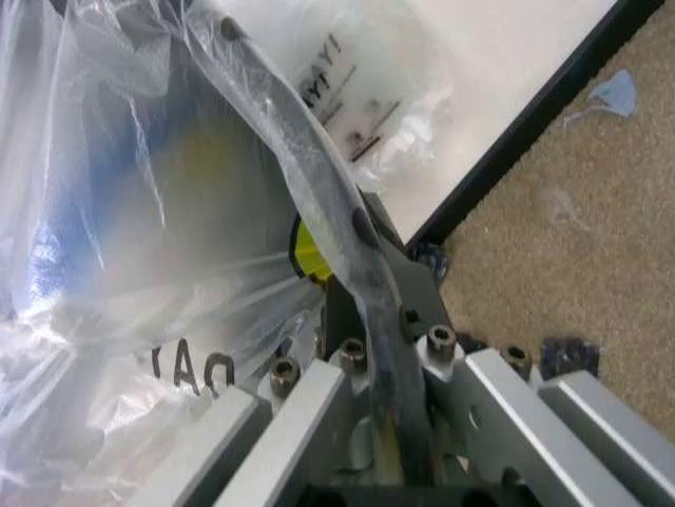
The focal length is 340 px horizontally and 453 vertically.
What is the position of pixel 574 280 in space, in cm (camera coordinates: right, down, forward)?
(28.4, 2.2, 40.7)

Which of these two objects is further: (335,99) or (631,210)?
(631,210)

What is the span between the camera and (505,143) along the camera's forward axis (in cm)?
48.0

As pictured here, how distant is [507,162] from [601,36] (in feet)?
0.499

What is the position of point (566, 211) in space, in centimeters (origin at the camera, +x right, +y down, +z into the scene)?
(29.4, -4.3, 43.3)

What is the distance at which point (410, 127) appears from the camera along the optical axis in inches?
13.00

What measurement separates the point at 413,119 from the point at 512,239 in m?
0.240

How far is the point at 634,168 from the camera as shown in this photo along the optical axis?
0.395 m

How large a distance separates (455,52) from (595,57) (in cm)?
20.8

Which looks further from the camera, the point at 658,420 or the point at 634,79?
the point at 634,79

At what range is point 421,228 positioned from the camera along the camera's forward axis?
528 millimetres

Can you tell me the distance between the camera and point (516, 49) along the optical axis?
409 millimetres

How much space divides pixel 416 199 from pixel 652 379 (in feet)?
0.972

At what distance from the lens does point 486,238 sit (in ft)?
1.644

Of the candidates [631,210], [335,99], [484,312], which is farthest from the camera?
[484,312]

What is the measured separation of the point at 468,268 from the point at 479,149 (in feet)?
0.426

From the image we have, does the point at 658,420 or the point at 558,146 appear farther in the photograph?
the point at 558,146

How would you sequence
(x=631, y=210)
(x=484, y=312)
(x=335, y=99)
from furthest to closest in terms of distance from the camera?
(x=484, y=312), (x=631, y=210), (x=335, y=99)

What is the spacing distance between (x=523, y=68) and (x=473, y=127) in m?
0.077

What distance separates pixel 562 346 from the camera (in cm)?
39.7

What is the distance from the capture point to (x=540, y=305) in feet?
1.398

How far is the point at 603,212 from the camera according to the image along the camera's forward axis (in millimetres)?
404

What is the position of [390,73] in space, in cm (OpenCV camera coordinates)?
(4.7, -12.0, 29.8)
